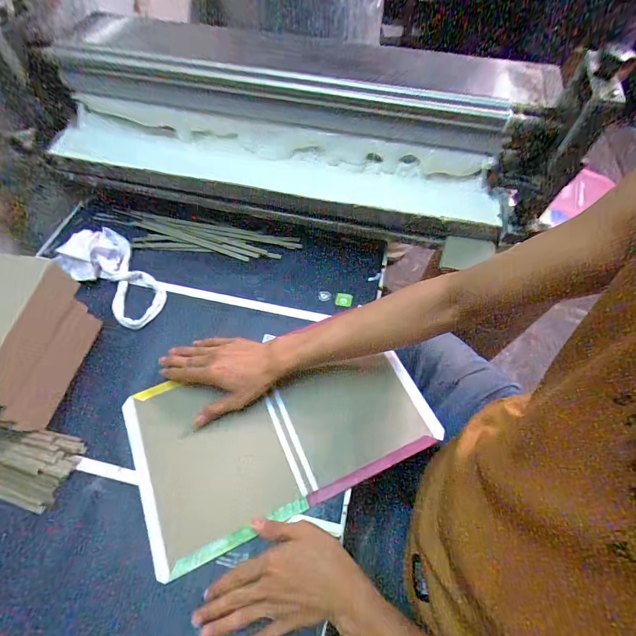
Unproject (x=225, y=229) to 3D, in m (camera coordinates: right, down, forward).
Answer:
(-0.174, -0.167, 0.647)

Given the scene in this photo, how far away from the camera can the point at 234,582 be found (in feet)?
1.222

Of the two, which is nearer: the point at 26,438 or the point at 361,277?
the point at 26,438

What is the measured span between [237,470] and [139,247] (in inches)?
17.39

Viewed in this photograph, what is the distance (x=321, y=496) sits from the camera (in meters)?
0.431

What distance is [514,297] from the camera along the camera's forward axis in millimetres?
396

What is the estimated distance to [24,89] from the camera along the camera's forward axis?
23.65 inches

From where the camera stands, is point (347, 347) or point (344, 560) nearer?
point (344, 560)

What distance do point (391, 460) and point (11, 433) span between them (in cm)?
50.5

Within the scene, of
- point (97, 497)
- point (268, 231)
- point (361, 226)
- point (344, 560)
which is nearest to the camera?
point (344, 560)

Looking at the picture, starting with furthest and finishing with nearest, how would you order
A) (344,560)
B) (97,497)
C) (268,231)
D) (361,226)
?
(268,231), (361,226), (97,497), (344,560)

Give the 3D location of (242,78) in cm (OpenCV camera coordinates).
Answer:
(-11.7, -37.1, 53.7)

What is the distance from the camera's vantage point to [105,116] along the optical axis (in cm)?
63.2

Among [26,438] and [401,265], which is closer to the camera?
[26,438]

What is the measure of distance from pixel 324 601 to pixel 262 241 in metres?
0.537

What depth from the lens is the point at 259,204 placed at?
1.953 ft

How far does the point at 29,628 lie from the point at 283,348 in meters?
0.412

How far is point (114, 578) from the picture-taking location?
0.397m

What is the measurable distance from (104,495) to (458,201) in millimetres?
690

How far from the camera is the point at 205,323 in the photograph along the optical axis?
564mm

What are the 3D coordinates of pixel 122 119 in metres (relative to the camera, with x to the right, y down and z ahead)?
(-0.357, -0.364, 0.632)

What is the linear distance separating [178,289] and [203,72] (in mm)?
345

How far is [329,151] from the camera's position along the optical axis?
1.934ft
